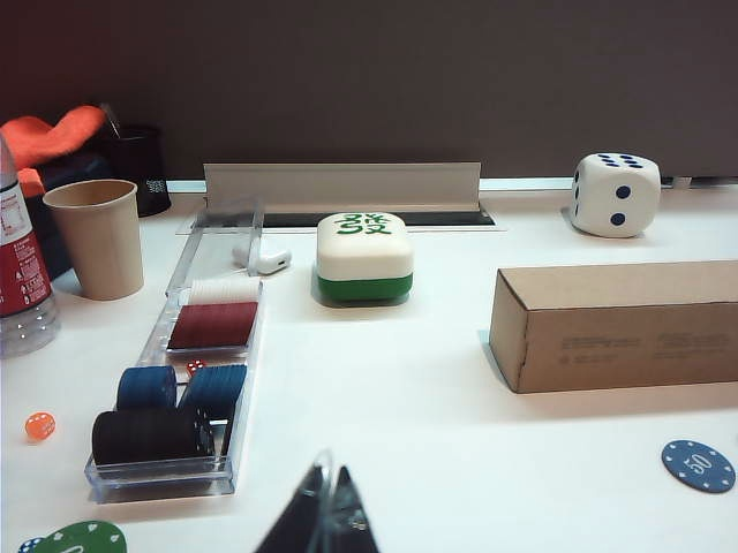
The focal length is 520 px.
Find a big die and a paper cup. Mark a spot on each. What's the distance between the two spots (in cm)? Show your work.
Big die: pixel (616, 187), depth: about 58.7 cm
Paper cup: pixel (93, 212), depth: about 43.0 cm
Offset across the image: about 50.0 cm
Depth offset = 58.7 - 43.0 = 15.7 cm
Straight-line distance = sqrt(offset across the image^2 + depth offset^2) = sqrt(50.0^2 + 15.7^2) = 52.4 cm
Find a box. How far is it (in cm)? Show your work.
Position in the image: (647, 323)
Edges: (612, 265), (616, 386)
Size in pixels = sqrt((616 - 612)^2 + (386 - 265)^2) = 121 px
Real size: about 8.8 cm
Depth = focal length * real size / size in pixels = 520 * 8.8 / 121 = 37.8 cm
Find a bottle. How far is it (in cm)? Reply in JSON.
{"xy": [29, 317], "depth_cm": 39.4}
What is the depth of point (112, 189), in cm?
47.6
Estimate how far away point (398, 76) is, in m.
0.675
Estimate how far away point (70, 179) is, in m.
0.513
